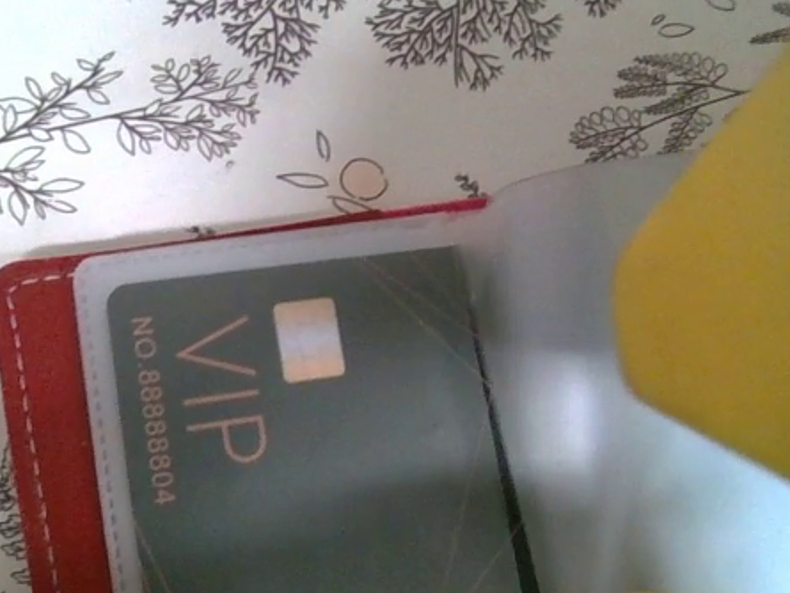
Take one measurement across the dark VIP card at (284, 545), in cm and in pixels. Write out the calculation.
Actual span ≈ 4.9 cm
Edges: (143, 564), (509, 517)
Span in pixels = √((509 − 143)² + (564 − 517)²) = 369 px
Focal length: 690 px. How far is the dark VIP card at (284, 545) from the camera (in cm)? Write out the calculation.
Depth = focal length × actual span ÷ span in pixels = 690 × 4.9 ÷ 369 = 9.2 cm
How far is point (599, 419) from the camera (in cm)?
9.1
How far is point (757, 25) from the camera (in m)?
0.119
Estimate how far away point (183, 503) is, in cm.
9.0
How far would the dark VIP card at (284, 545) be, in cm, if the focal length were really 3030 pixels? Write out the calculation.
Depth = focal length × actual span ÷ span in pixels = 3030 × 4.9 ÷ 369 = 40.2 cm
